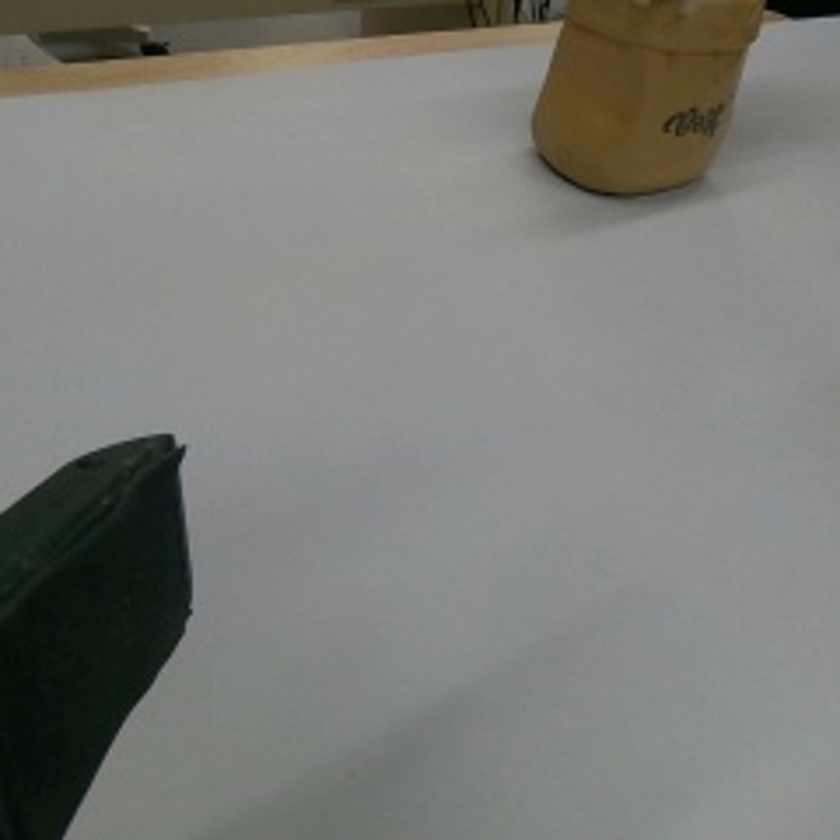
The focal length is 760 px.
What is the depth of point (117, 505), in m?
0.073
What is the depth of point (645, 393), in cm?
22.6
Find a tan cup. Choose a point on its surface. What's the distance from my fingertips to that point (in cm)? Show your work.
Where the fingertips would meet: pixel (521, 463), depth: about 11.2 cm
Tan cup: pixel (635, 110), depth: about 29.5 cm
Ahead = object depth - fingertip depth = 29.5 - 11.2 = 18.3 cm
Right of the fingertips: about 6.2 cm
Down from the fingertips: about -12.7 cm
Straight-line distance = sqrt(ahead^2 + right^2 + down^2) = sqrt(18.3^2 + 6.2^2 + (-12.7)^2) = 23.1 cm
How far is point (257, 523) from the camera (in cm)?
17.5
